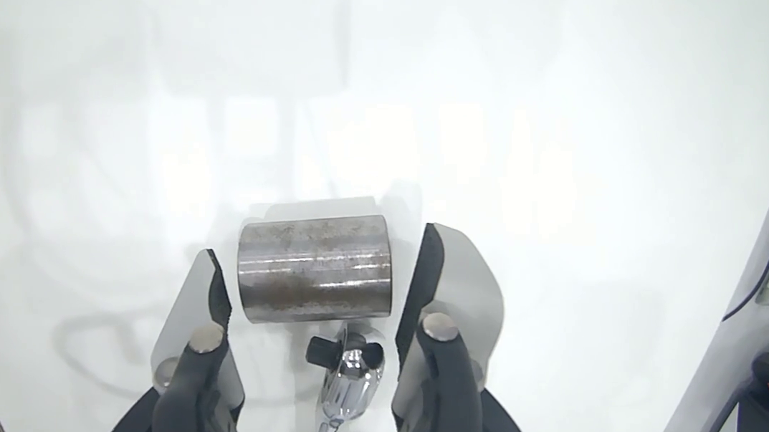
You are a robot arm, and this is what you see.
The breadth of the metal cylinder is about 3.6 cm.
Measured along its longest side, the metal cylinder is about 5.1 cm.
